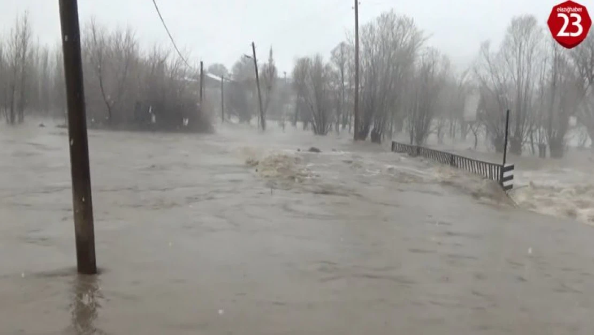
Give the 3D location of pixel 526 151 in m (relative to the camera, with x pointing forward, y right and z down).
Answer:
(41.19, 17.27, -1.21)

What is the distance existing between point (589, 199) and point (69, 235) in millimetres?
15556

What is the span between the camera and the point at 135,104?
42.1 m

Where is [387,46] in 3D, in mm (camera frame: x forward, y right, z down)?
(41656, 6854, -9193)

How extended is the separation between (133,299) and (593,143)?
139ft

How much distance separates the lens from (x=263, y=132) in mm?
52688

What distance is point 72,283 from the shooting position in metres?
5.37

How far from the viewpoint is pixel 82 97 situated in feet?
16.6

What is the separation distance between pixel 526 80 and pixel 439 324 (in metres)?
37.5

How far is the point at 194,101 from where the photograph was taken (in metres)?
44.5

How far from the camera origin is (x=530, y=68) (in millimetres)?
38250

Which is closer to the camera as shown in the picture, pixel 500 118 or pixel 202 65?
pixel 500 118

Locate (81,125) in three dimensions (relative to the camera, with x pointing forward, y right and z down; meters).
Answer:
(5.11, -2.01, -0.39)

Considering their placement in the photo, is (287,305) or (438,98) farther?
(438,98)

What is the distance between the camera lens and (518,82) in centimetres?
3897

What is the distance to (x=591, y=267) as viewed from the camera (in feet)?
25.5

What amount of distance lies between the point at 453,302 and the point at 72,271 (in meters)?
3.95

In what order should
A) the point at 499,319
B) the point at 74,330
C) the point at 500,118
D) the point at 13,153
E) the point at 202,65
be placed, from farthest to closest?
the point at 202,65 > the point at 500,118 > the point at 13,153 > the point at 499,319 > the point at 74,330

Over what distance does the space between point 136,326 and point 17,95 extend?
42234 mm

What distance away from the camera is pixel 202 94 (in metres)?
46.6

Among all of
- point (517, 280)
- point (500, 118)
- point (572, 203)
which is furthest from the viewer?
point (500, 118)

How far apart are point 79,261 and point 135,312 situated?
119cm

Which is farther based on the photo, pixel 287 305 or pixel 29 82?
pixel 29 82
